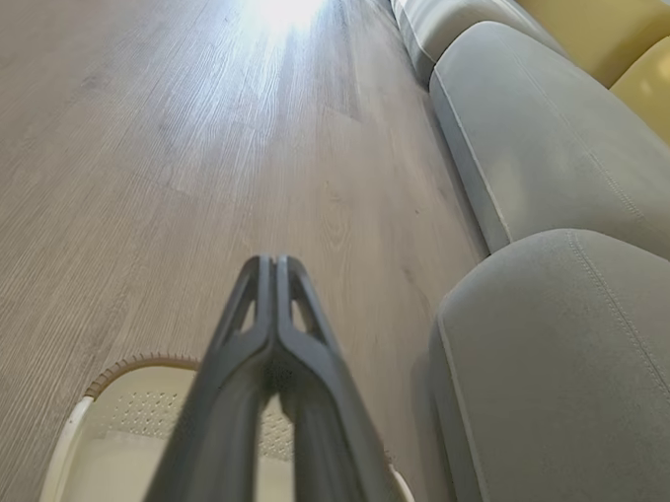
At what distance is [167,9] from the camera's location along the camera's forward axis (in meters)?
1.256

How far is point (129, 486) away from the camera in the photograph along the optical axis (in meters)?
0.429

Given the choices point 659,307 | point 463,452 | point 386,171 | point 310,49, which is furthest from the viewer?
point 310,49

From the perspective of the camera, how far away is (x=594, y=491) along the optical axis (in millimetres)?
460

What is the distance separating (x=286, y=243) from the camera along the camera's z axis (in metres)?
0.850

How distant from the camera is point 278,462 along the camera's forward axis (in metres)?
0.465

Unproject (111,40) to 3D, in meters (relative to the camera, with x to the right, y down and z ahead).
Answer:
(-0.504, -0.473, 1.006)

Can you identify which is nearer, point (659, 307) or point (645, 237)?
point (659, 307)

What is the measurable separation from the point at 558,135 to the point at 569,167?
0.342 ft

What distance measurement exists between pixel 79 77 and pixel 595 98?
1.224 m

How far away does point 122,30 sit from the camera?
1068mm

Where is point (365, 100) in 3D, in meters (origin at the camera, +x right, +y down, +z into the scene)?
(0.092, -0.471, 1.490)

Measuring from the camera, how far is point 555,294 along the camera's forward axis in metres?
0.584

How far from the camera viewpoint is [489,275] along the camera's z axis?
2.231ft

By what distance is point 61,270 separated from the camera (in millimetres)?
591

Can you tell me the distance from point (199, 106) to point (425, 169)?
2.143 ft

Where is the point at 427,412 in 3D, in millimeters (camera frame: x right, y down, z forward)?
(134, 239, 753)

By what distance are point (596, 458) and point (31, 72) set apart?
3.282 feet

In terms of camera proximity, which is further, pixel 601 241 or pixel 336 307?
pixel 336 307

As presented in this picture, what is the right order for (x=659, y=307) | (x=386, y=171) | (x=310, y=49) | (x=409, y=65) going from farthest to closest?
(x=409, y=65) → (x=310, y=49) → (x=386, y=171) → (x=659, y=307)

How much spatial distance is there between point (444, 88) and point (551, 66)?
0.330 metres

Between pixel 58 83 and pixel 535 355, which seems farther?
pixel 58 83

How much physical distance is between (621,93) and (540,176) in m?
0.960
